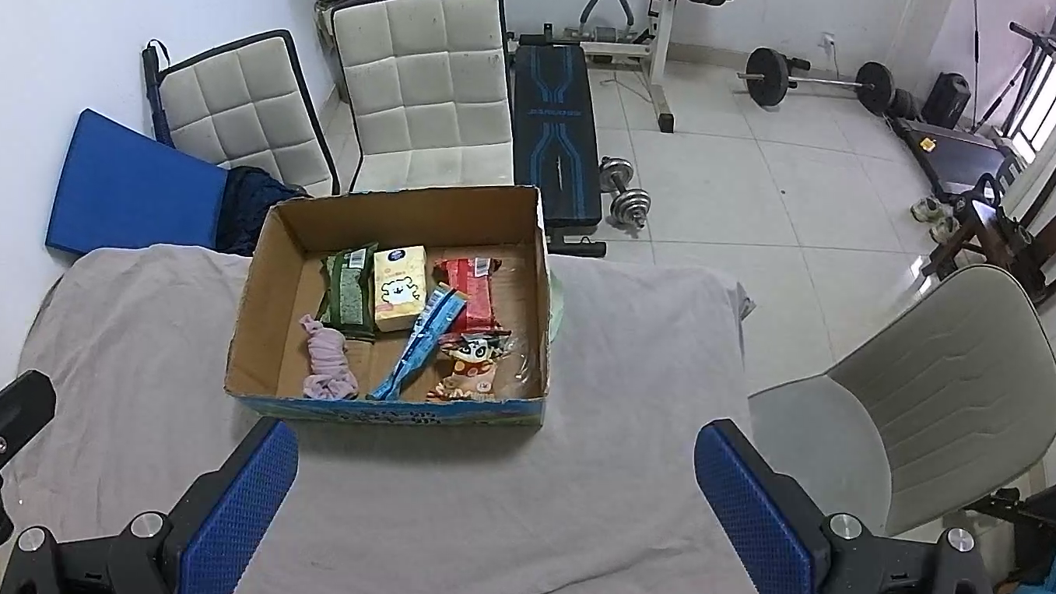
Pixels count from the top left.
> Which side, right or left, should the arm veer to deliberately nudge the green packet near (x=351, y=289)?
left
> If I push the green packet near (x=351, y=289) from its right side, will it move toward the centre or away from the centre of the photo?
away from the centre
